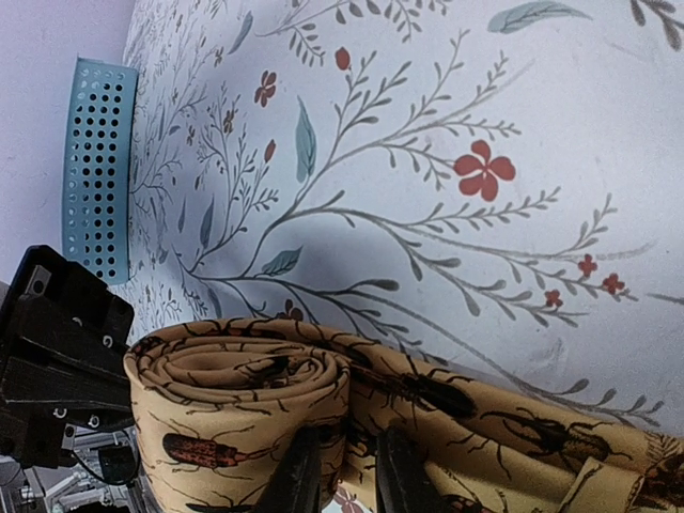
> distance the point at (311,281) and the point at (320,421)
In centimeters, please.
5.0 centimeters.
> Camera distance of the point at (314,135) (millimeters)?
119 millimeters.
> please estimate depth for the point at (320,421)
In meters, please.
0.087 meters.
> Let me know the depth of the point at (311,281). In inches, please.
4.9 inches.
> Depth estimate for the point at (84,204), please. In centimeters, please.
34.1 centimeters.
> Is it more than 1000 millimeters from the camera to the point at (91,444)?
No.
